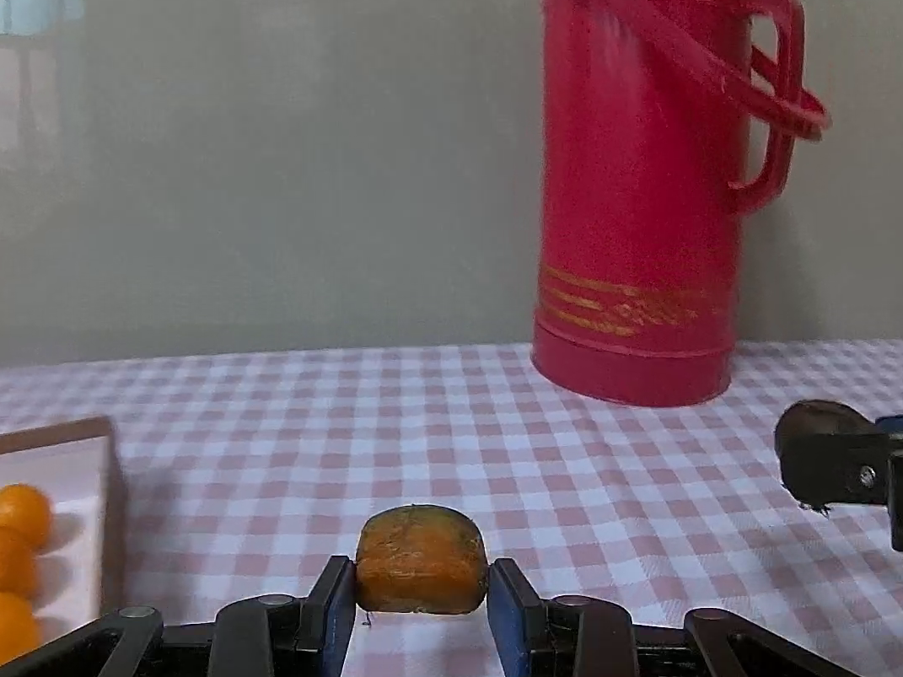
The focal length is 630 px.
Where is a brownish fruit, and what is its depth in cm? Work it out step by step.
Location: (421, 556)
Opposite edges: (357, 556), (485, 562)
Size in the image = √((485 − 357)² + (562 − 556)²) = 128 px
Actual size ≈ 3.0 cm
Distance from the camera = focal length × actual size ÷ size in the image = 630 × 3.0 ÷ 128 = 14.8 cm
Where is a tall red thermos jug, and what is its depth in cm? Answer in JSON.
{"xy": [650, 57], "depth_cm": 30.0}
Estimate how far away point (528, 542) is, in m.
0.278
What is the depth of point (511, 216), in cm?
48.7
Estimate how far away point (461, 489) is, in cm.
31.7
